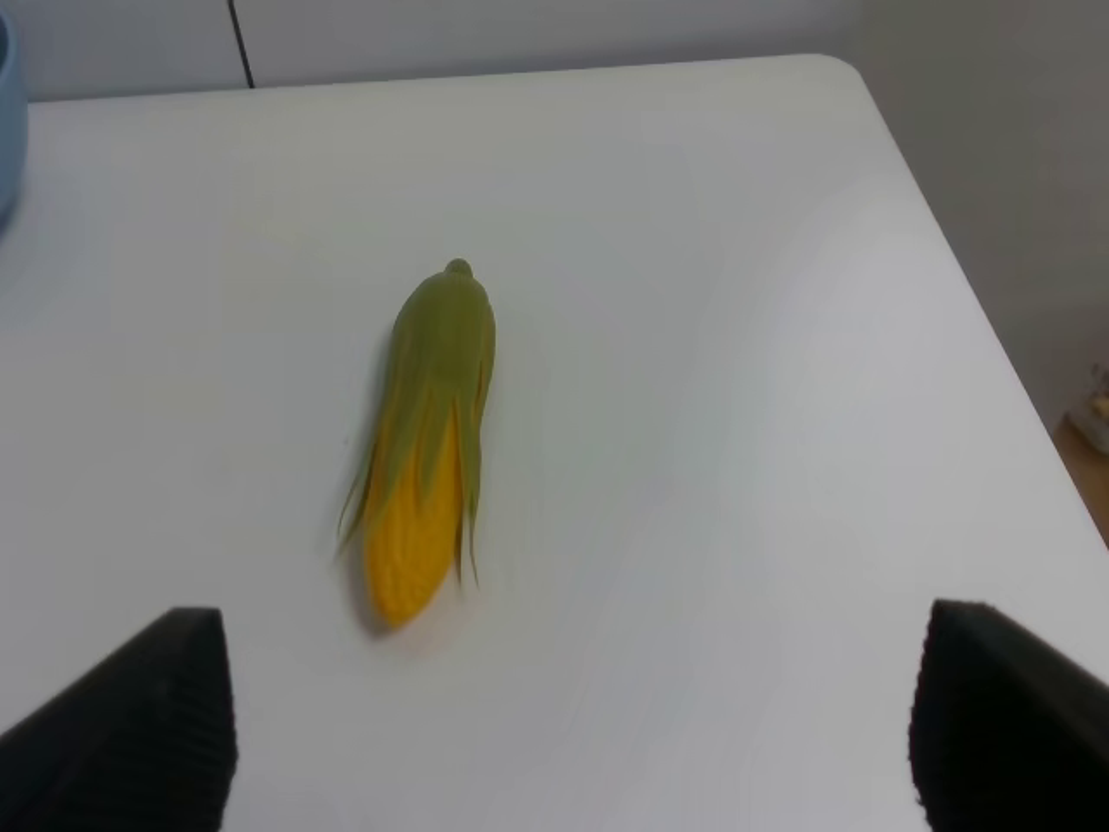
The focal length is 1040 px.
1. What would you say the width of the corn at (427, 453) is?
4.8 centimeters
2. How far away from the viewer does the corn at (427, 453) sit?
42.8 centimeters
